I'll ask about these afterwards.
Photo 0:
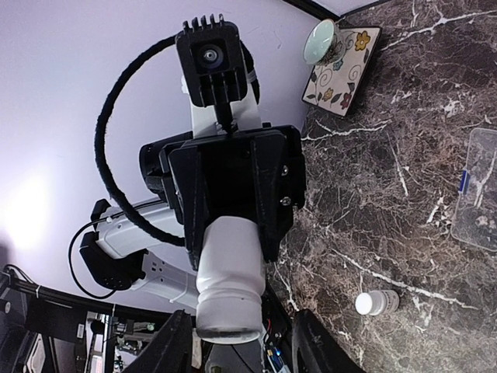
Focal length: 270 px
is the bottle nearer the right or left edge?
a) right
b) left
a
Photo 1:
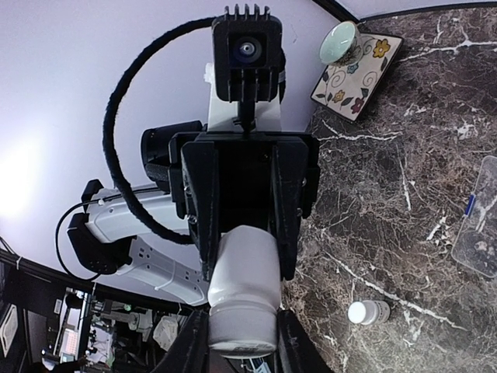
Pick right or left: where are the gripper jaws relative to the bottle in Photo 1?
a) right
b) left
b
